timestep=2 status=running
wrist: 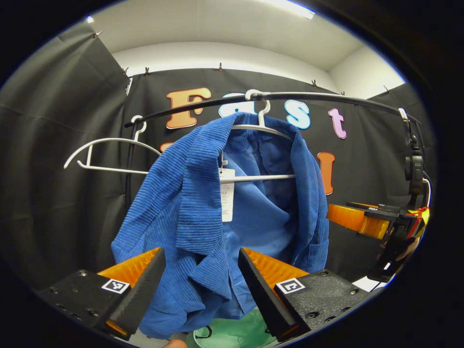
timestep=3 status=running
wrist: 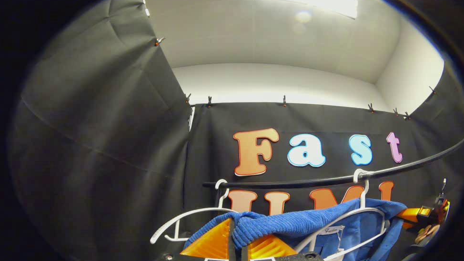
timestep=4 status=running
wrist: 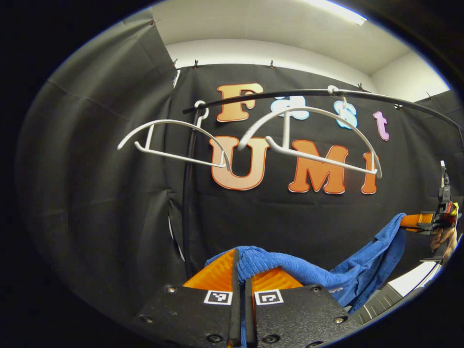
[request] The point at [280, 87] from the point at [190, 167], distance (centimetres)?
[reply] approx. 82.3 centimeters
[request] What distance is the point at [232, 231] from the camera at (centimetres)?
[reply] approx. 80.0 centimeters
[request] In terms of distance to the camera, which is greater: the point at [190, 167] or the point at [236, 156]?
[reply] the point at [236, 156]
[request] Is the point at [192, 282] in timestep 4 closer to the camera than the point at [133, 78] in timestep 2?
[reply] yep
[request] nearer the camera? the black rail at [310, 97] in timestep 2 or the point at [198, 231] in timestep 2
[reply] the point at [198, 231] in timestep 2
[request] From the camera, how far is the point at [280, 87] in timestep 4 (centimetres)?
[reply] approx. 79.0 centimeters
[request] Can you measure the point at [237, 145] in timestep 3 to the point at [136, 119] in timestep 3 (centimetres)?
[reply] approx. 58.3 centimeters
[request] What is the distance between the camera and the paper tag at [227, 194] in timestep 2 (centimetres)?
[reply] approx. 24.0 centimeters
